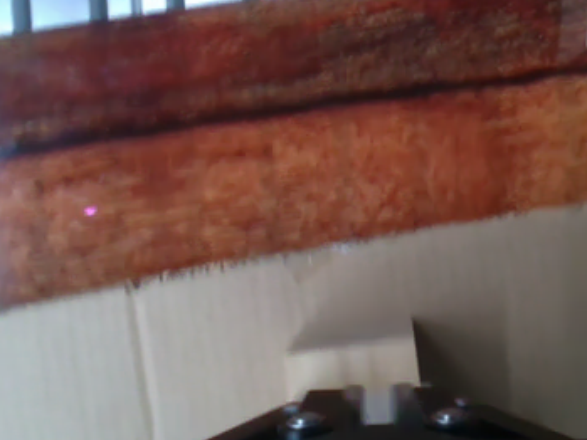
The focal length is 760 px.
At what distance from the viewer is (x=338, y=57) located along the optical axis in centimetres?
39.6

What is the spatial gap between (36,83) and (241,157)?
0.370 ft

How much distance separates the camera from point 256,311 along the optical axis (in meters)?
0.398

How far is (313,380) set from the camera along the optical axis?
33.3 cm

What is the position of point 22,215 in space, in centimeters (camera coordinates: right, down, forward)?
(-13.9, -0.3, 41.7)

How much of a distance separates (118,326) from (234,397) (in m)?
0.070

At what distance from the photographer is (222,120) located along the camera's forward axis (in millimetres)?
404

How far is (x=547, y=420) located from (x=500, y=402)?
0.026 metres

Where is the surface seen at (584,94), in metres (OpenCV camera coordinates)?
(0.152, -0.066, 0.381)

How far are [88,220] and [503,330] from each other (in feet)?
0.730

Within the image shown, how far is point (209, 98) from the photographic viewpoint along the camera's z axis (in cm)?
40.4

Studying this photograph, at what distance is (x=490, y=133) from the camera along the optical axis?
1.271ft

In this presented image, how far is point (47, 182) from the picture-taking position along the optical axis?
0.415 metres

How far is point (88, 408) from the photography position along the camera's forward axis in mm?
408

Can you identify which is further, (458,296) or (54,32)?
(54,32)

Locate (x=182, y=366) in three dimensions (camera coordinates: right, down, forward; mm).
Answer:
(-56, 75, 403)

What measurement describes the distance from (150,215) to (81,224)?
0.036 metres

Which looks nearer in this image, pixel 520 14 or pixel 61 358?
pixel 520 14

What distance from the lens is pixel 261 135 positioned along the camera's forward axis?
0.402m

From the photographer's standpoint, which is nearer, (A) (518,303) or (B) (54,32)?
(A) (518,303)

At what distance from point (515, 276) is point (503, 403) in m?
0.065
